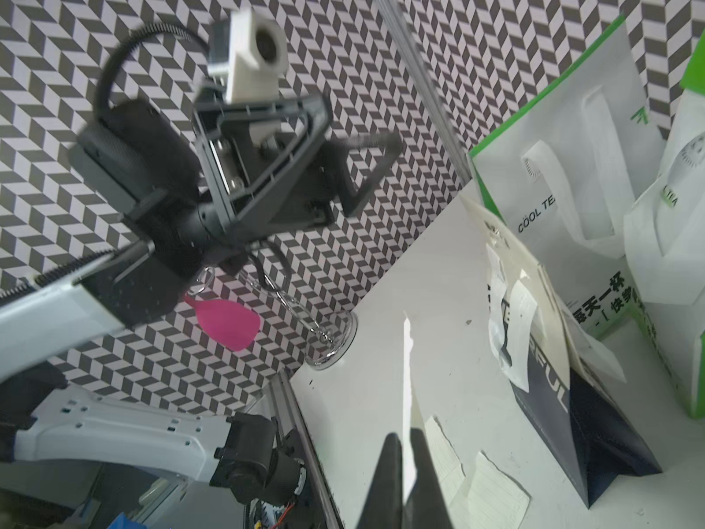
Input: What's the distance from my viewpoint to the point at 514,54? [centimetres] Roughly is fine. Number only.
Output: 53
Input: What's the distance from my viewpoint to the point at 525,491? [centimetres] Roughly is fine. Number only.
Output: 28
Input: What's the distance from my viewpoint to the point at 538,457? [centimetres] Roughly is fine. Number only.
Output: 29
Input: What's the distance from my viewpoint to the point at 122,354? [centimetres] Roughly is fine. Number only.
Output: 61
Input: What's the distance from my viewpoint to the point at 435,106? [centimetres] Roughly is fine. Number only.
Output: 74
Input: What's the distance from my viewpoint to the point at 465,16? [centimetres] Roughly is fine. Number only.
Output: 55
